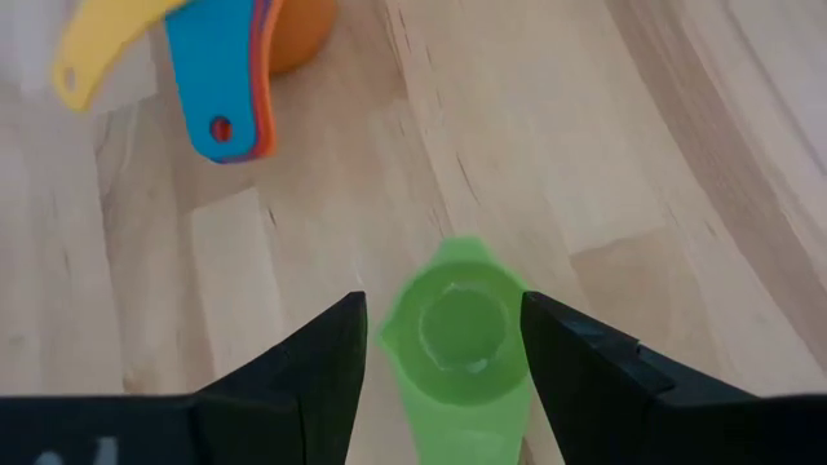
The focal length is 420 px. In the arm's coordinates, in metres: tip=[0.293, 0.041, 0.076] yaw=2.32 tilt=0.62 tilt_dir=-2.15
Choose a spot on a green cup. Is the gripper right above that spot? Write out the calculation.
Green cup: pixel (452, 328)
Where the gripper would land: (463, 318)
Gap right in the image ~ -0.004 m
Gap up in the image ~ -0.004 m
Image right, in the arm's axes = (cos(yaw), sin(yaw)) = (cos(2.32), sin(2.32)) = (-0.681, 0.732)
Image up, in the arm's axes = (-sin(yaw), cos(yaw)) = (-0.732, -0.681)
Move = gap right * image right + gap up * image up = -0.004 * (-0.681, 0.732) + (-0.004) * (-0.732, -0.681) = (0.006, 0.000) m
Goal = tip + move = (0.293, 0.041) + (0.006, 0.000) = (0.299, 0.041) m
Distance to move = sqrt(0.006**2 + 0.000**2) = 0.006 m
Lined up (within 0.02 m)? 0.006 < 0.02, so yes
